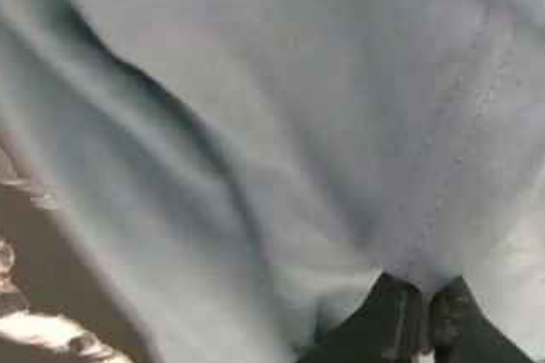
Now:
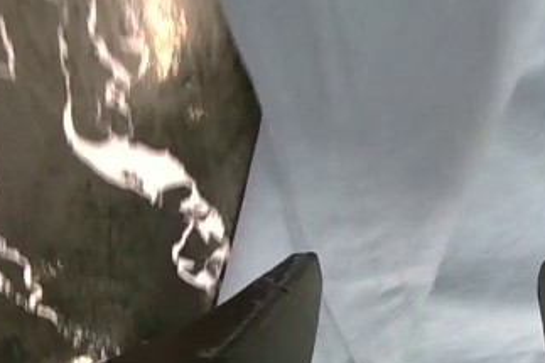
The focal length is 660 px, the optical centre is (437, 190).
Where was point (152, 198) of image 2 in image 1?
[64, 349]
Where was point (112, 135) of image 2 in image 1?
[13, 310]
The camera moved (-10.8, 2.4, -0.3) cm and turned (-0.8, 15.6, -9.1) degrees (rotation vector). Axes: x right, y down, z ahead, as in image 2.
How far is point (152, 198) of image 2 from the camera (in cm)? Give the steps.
Same point in image 1: (64, 349)
Lens distortion: small
Without the rotation = (64, 349) rotated by (0.8, -15.6, 9.1) degrees = (-250, 284)
Parallax in x = -250 - 152 = -402 px
Pixels from centre = -250 - 437 = -687 px
Depth = (focal length × move right - pixels from centre × move ahead) / parallax = (660 × (-10.8) - (-687) × (-0.3)) / (-402) = (-7128 - 206.1) / (-402) = -7334.1 / (-402) = 18.2 cm
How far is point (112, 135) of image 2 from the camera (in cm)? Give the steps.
Same point in image 1: (13, 310)
Lens distortion: too large to triangulate
Estimated depth ≈ 16.7 cm
